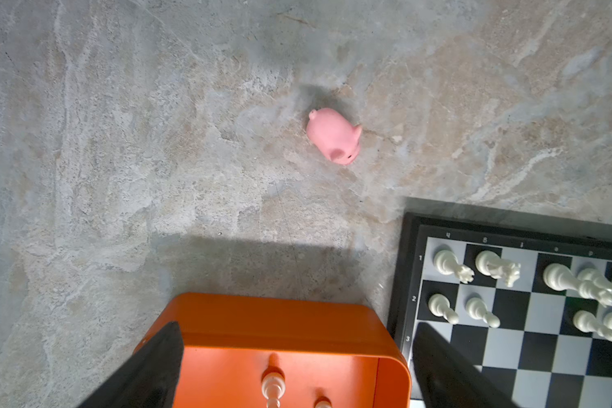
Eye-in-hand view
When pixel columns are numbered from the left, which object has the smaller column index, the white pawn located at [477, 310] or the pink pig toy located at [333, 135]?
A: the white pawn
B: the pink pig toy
B
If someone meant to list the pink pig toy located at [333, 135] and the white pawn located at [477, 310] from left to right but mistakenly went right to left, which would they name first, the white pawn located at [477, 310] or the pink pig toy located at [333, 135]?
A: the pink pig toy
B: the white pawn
B
